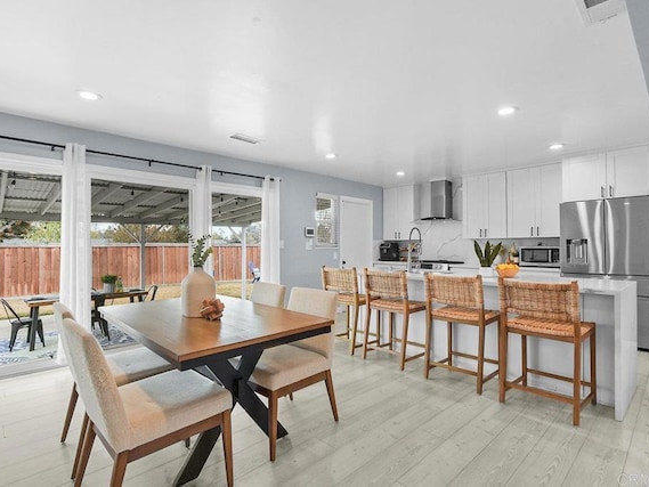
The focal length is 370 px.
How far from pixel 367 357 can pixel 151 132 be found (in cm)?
336

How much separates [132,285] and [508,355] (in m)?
4.51

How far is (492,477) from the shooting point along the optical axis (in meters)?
1.97

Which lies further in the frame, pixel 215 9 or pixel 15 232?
pixel 15 232

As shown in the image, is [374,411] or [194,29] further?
[374,411]

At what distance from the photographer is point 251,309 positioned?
2516 mm

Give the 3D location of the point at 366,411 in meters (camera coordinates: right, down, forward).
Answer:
(0.30, 1.22, 2.70)

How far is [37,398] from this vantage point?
287 cm

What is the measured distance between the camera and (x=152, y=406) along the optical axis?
1.61 m

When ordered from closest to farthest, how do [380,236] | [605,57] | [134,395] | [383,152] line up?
[134,395]
[605,57]
[383,152]
[380,236]

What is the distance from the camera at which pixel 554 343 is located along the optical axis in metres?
2.98

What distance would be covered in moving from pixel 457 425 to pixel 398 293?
51.7 inches

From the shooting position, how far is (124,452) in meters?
1.46

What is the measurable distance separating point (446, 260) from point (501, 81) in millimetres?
4219

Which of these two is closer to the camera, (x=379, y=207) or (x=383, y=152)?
(x=383, y=152)

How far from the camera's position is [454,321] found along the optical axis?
3072 mm

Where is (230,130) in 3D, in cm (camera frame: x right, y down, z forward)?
(-100, -120, 385)

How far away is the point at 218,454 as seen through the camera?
212cm

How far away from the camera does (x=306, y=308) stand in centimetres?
264

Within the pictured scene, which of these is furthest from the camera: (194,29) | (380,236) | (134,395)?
(380,236)

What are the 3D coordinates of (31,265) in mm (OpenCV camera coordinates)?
(-3345, 247, 4040)

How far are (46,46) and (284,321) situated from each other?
7.24 feet

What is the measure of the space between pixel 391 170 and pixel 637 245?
316 cm
